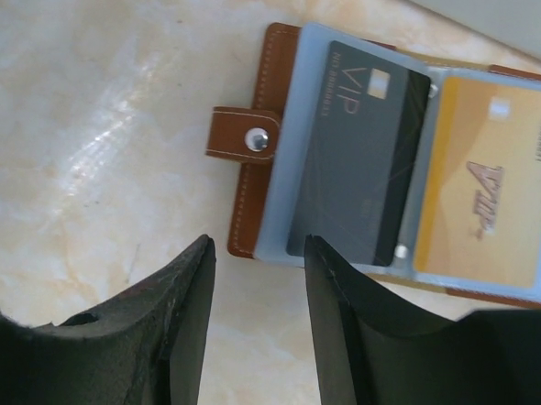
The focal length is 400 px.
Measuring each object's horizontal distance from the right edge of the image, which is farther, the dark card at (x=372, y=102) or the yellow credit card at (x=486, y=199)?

the dark card

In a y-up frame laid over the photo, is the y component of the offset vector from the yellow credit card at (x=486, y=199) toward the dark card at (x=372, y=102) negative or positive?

positive

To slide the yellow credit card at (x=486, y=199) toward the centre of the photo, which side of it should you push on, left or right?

right

